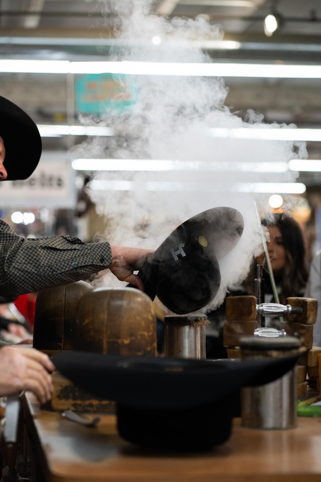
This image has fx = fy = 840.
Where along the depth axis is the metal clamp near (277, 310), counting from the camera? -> About 1833 mm.
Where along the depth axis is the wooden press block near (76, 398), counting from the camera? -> About 1556 mm.
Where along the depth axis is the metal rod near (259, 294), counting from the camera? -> About 1992 mm.
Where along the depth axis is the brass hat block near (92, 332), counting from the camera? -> About 1561 mm.
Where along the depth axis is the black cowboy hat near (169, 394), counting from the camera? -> About 1279 mm.
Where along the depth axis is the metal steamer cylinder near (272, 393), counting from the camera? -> About 1469 mm.
